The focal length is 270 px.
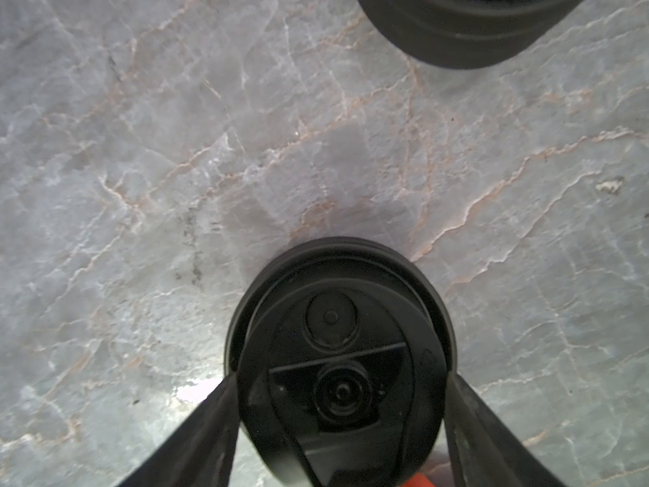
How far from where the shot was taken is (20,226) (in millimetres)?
112

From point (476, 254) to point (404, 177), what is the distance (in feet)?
0.135

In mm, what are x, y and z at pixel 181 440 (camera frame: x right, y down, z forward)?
(-33, 44, 69)

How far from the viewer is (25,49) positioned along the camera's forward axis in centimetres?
10.4

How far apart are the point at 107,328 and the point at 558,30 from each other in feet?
0.672

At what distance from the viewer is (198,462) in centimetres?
7.1

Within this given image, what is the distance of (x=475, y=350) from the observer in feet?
0.367

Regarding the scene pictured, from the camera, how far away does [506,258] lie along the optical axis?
107 mm

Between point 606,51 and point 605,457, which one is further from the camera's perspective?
point 605,457

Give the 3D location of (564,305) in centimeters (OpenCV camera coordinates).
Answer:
(10.0, 2.4, 10.8)

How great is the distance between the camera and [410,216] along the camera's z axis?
0.347 feet

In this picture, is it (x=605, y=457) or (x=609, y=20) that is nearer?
(x=609, y=20)

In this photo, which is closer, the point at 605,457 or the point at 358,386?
the point at 358,386

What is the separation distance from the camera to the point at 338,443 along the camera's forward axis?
3.69 inches

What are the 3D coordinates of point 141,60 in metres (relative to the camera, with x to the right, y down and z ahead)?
(-0.066, -0.062, 0.102)

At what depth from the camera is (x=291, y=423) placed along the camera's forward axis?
9.4cm

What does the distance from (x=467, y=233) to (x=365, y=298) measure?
0.167 feet

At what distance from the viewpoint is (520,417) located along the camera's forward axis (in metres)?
0.115

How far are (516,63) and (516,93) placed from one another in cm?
1.0

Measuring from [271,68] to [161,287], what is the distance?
0.090 metres

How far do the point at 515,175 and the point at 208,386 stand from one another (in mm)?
147
